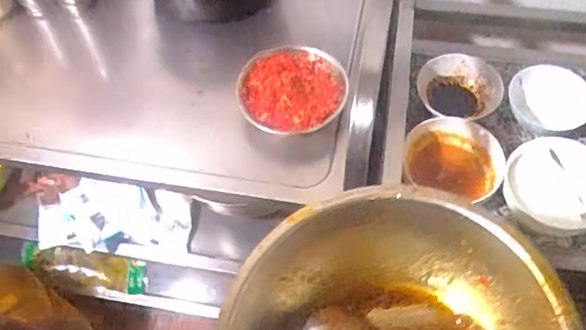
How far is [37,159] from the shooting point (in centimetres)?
76.4

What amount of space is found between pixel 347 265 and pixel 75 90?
25.54 inches

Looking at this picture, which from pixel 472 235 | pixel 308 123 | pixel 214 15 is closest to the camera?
pixel 472 235

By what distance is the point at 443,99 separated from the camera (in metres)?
0.92

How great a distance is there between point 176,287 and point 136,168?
60.0 centimetres

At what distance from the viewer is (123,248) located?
101.7 cm

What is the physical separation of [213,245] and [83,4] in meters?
0.45

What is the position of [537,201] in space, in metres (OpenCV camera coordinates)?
(0.340, 0.051, 0.783)

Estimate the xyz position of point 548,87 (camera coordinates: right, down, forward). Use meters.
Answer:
(0.403, -0.123, 0.884)

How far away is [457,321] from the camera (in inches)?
21.56

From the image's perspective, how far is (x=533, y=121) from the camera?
0.89 metres

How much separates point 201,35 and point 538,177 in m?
0.54

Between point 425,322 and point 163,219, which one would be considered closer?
point 425,322

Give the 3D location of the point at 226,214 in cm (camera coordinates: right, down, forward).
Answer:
(-11.4, 8.6, 99.2)

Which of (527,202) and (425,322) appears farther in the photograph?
(527,202)

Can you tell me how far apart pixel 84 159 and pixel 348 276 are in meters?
0.40

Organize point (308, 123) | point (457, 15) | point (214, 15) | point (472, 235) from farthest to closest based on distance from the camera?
point (457, 15) → point (214, 15) → point (308, 123) → point (472, 235)

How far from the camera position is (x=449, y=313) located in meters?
0.56

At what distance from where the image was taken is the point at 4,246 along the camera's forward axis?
129.1 cm

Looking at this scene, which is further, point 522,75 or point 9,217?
point 9,217

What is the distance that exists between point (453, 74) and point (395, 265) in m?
0.46

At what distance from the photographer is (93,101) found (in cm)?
100.0

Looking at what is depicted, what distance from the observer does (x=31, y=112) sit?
1.01m
